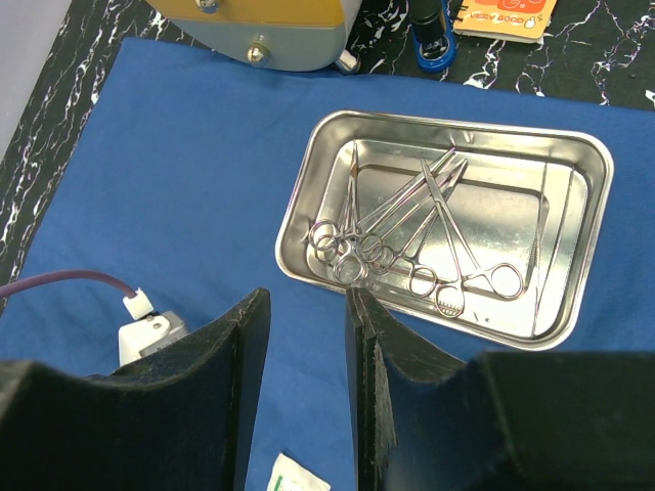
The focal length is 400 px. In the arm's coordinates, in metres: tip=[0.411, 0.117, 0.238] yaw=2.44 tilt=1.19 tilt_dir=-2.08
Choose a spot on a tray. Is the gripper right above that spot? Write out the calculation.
Tray: at (515, 224)
Where the gripper would land: (421, 331)
Offset right in the image ≈ 0.082 m
Offset up in the image ≈ 0.083 m
Image right, in the arm's axes = (cos(yaw), sin(yaw)) = (cos(2.44), sin(2.44)) = (-0.764, 0.645)
Image up, in the arm's axes = (-sin(yaw), cos(yaw)) = (-0.645, -0.764)
Move = offset right × image right + offset up × image up = 0.082 × (-0.764, 0.645) + 0.083 × (-0.645, -0.764) = (-0.116, -0.011) m
Goal = tip + move = (0.411, 0.117) + (-0.116, -0.011) = (0.295, 0.106) m
Length of the move = √((-0.116)² + (-0.011)²) = 0.117 m
Lined up (within 0.02 m)? 0.117 ≥ 0.02, so no
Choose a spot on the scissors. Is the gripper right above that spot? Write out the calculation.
Scissors: at (448, 306)
Where the gripper would land: (421, 331)
Offset right in the image ≈ 0.024 m
Offset up in the image ≈ 0.020 m
Image right, in the arm's axes = (cos(yaw), sin(yaw)) = (cos(2.44), sin(2.44)) = (-0.764, 0.645)
Image up, in the arm's axes = (-sin(yaw), cos(yaw)) = (-0.645, -0.764)
Move = offset right × image right + offset up × image up = 0.024 × (-0.764, 0.645) + 0.020 × (-0.645, -0.764) = (-0.031, 0.000) m
Goal = tip + move = (0.411, 0.117) + (-0.031, 0.000) = (0.380, 0.117) m
Length of the move = √((-0.031)² + 0.000²) = 0.031 m
Lined up (within 0.02 m)? 0.031 ≥ 0.02, so no
